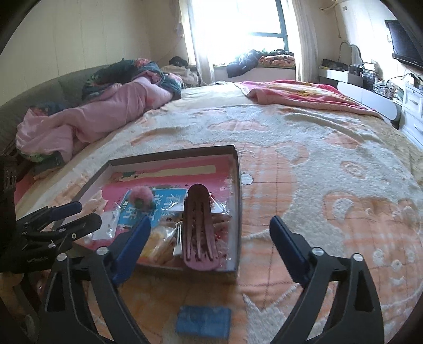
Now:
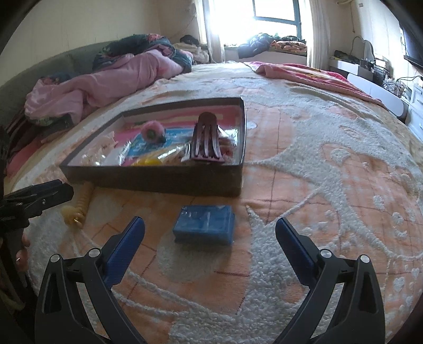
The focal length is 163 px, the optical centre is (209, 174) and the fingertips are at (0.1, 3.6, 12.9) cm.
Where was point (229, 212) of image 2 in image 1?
[225, 314]
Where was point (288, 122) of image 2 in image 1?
[287, 169]
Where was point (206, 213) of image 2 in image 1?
[203, 316]
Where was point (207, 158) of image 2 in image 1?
[200, 263]
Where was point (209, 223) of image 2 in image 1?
[206, 326]
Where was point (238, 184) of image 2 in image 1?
[234, 278]
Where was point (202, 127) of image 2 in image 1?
[194, 207]
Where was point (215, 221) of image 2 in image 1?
[213, 324]
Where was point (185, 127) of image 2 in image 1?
[175, 185]
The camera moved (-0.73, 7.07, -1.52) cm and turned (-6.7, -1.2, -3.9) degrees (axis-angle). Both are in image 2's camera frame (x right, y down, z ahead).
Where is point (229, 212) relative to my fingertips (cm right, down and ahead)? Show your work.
In image 1: (225, 314)
Lens distortion: too large to triangulate
Depth by eye ≈ 11.7 cm
Right of the camera = (x - centre x) × depth / focal length = (229 - 209) × 11.7 / 163 = 1.4 cm
Down from the camera = (y - centre y) × depth / focal length = (212 - 174) × 11.7 / 163 = 2.7 cm
From the fingertips = (right, down, depth) - fingertips = (1.4, 2.7, 11.7) - (0.1, 3.6, 12.9) = (1.3, -0.9, -1.2) cm
Between the fingers? maybe
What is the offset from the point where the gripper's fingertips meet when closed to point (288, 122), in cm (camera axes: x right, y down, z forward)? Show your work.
In image 1: (287, 169)
Lens distortion: too large to triangulate
Depth by eye ≈ 28.0 cm
Right of the camera ≈ 15.5 cm
Down from the camera ≈ -10.1 cm
From the fingertips = (right, down, depth) - fingertips = (15.5, -10.1, 28.0) - (0.1, 3.6, 12.9) = (15.4, -13.7, 15.1) cm
Between the fingers? no
